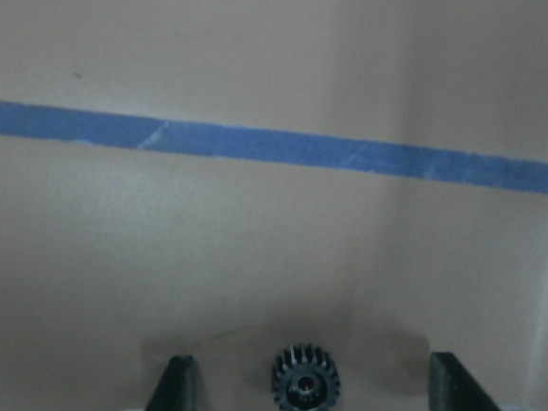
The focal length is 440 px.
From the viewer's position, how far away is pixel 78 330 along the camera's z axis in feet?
0.473

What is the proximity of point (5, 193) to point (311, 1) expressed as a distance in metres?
0.112

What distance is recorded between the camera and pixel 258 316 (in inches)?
5.71

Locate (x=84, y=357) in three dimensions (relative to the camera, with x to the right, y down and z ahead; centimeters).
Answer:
(-6.3, 5.1, 14.5)

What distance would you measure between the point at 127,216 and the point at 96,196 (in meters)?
0.011

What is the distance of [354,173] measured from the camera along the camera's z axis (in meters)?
0.140

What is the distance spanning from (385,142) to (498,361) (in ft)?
0.279

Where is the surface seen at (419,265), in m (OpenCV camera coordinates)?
(0.048, 0.020, 0.144)

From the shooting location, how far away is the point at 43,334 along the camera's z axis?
0.473ft

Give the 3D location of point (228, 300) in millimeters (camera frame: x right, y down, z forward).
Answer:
(-15, 31, 144)

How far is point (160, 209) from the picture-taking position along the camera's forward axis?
0.459ft

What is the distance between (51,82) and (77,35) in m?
0.016

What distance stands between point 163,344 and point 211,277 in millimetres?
28

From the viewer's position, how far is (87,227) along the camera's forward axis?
14.0 cm

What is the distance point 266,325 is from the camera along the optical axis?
0.477 ft

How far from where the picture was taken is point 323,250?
0.143 metres

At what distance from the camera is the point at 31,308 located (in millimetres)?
143

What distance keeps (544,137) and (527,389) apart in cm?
8.6
